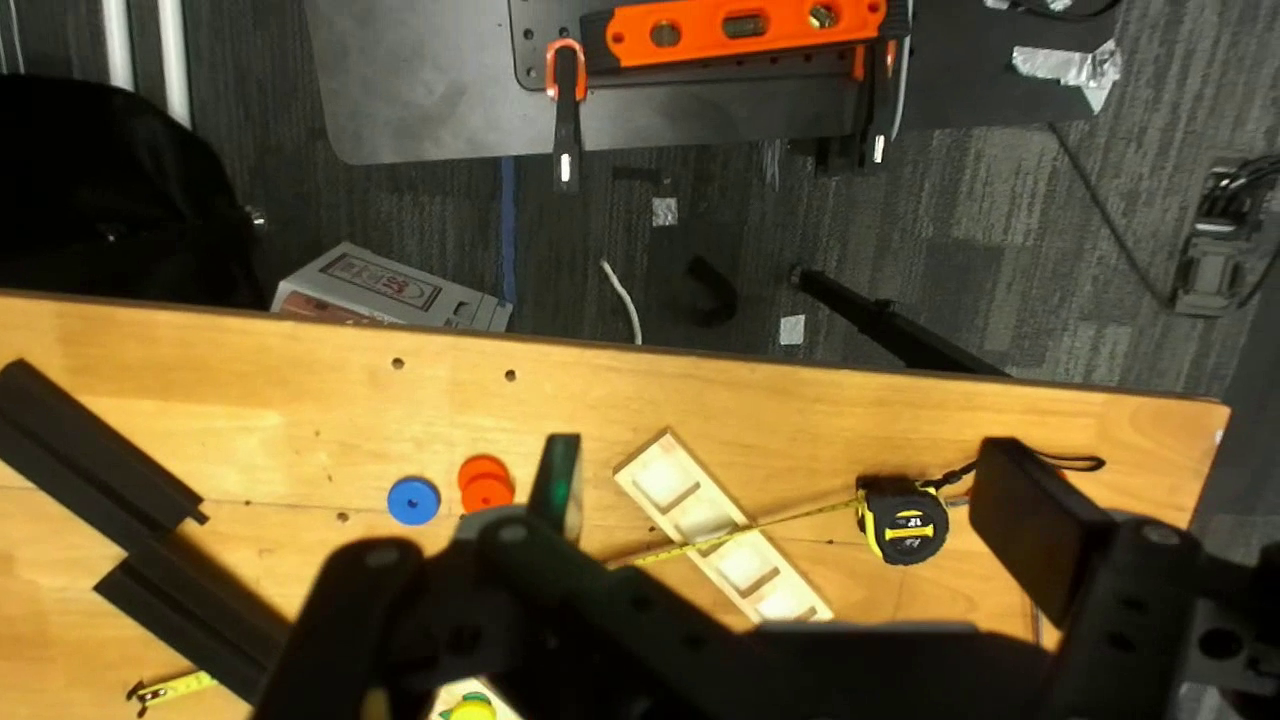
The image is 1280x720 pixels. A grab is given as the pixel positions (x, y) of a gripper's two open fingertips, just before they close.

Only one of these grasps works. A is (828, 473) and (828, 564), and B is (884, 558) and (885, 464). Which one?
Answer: B

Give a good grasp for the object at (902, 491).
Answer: [[845, 521], [951, 497]]

